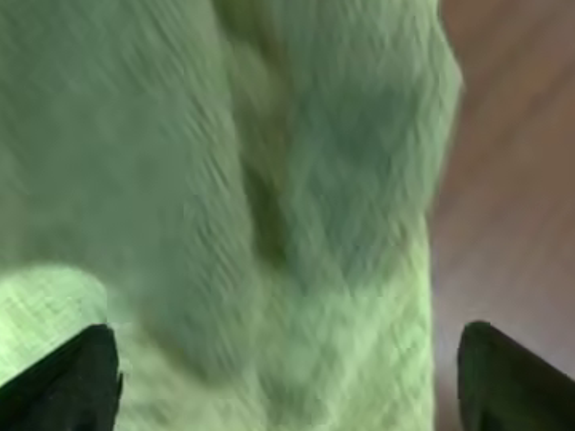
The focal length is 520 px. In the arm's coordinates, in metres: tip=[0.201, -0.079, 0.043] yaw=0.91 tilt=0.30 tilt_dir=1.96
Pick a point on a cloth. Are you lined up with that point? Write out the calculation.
Cloth: pixel (117, 82)
Where the gripper would land: (268, 320)
Error right in the image ≈ -0.029 m
Error up in the image ≈ 0.050 m
Image right, in the arm's axes = (cos(yaw), sin(yaw)) = (cos(0.91), sin(0.91)) = (0.614, 0.790)
Image up, in the arm's axes = (-sin(yaw), cos(yaw)) = (-0.790, 0.614)
Move = error right × image right + error up × image up = -0.029 × (0.614, 0.790) + 0.050 × (-0.790, 0.614) = (-0.057, 0.008) m
New position = tip + move = (0.201, -0.079) + (-0.057, 0.008) = (0.144, -0.071) m
Length of the move = √((-0.057)² + 0.008²) = 0.058 m
Lined up (within 0.02 m)? 0.058 ≥ 0.02, so no
